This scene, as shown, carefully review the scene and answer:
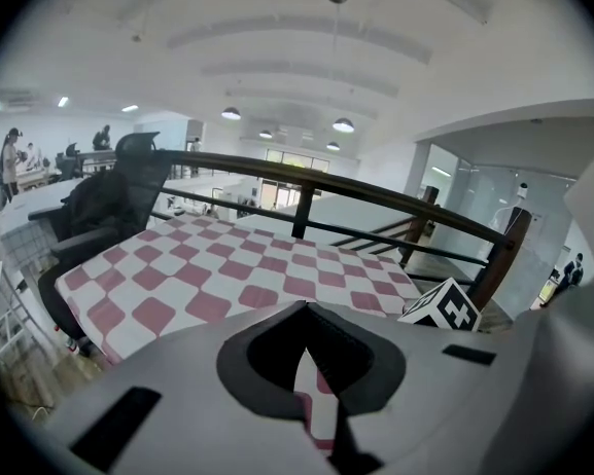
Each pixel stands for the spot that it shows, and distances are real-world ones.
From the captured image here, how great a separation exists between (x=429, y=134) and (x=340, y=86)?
2613 mm

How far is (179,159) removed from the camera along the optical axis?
61.6cm

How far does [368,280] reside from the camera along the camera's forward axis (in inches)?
18.31

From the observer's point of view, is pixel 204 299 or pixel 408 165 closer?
pixel 204 299

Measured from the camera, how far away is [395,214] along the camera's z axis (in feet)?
6.576

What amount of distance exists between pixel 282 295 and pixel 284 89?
5339mm

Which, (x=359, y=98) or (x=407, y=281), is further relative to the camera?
(x=359, y=98)

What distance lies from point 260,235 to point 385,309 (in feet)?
1.604

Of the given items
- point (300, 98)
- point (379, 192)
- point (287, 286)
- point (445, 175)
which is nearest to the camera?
point (287, 286)

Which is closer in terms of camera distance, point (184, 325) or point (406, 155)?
point (184, 325)

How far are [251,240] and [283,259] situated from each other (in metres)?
0.154

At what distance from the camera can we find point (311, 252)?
0.565 m

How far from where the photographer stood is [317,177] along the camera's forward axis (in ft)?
1.989

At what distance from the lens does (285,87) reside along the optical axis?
328.9cm

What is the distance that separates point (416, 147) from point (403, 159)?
418mm

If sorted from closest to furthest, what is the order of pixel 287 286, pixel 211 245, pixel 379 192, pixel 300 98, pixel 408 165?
pixel 287 286 → pixel 211 245 → pixel 379 192 → pixel 408 165 → pixel 300 98

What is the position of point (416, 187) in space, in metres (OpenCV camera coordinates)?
(2.441, -1.000, 2.589)

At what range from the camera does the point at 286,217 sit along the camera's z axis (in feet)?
2.351

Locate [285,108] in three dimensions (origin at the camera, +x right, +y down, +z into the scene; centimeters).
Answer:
(-40.0, -410.1, 402.4)

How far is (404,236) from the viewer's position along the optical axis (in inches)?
83.21

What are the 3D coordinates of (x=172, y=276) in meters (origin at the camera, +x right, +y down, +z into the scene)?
(-0.303, 0.097, 0.321)

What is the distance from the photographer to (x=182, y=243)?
0.446 metres

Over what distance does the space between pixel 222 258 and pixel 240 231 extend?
0.616 ft
